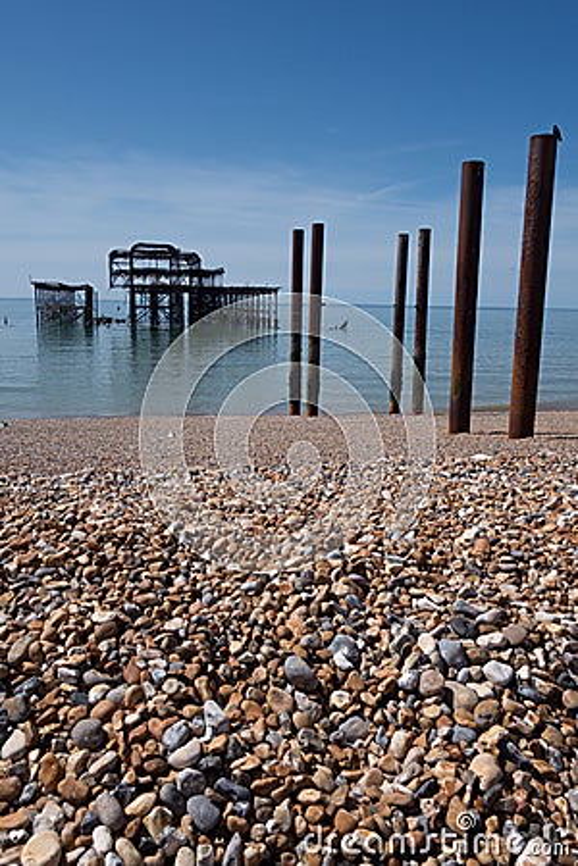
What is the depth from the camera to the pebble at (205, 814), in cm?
177.9
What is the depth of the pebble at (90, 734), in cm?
202.0
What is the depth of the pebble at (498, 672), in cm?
217.4
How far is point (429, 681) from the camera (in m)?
2.15
